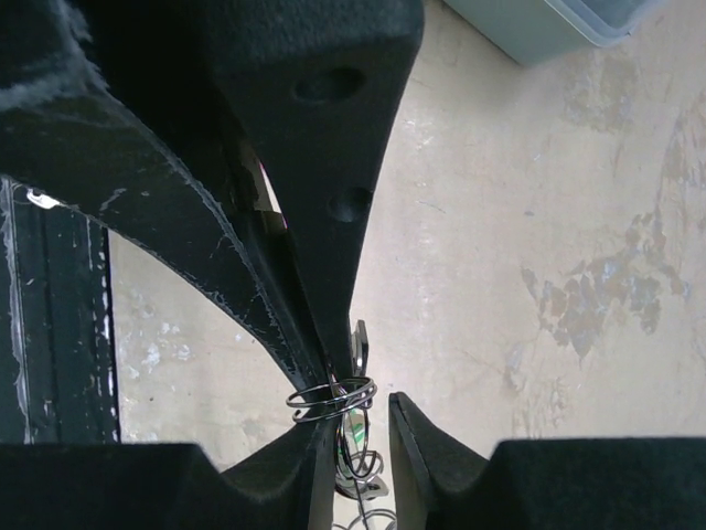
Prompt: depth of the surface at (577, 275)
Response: 18.6 inches

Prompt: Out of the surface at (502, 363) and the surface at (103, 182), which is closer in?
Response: the surface at (103, 182)

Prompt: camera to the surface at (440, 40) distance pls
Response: 16.4 inches

